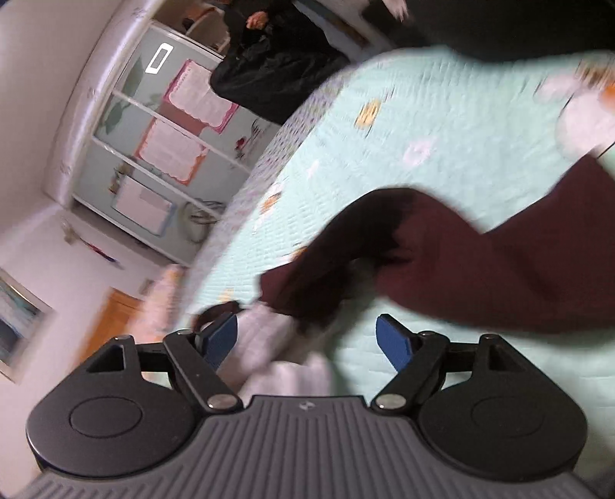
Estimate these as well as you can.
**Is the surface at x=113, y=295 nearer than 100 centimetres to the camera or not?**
no

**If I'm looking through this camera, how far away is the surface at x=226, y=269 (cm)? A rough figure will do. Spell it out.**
ninety-four centimetres

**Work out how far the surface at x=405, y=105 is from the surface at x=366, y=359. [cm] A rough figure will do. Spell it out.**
forty-one centimetres

